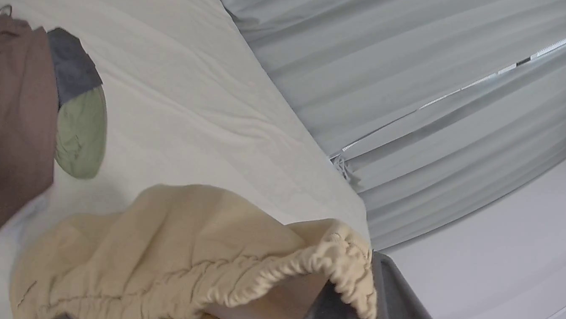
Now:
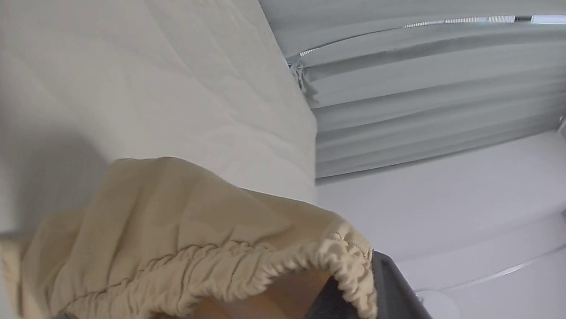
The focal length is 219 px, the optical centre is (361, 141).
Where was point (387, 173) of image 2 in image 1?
[439, 233]
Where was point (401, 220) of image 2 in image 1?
[462, 276]
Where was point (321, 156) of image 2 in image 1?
[374, 232]
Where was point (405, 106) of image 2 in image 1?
[441, 171]
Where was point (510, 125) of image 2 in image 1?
[544, 156]
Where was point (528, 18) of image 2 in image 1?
[528, 59]
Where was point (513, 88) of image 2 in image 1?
[535, 124]
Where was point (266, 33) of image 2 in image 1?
[310, 142]
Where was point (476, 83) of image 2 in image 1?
[500, 132]
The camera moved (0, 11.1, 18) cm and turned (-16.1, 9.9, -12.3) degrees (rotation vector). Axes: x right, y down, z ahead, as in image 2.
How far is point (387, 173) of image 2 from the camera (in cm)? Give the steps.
Match in image 1: (439, 233)
Lens distortion: too large to triangulate
Depth by eye ≈ 214.0 cm
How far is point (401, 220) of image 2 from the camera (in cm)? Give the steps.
Match in image 1: (462, 276)
Lens distortion: too large to triangulate
Depth by eye ≈ 194.1 cm
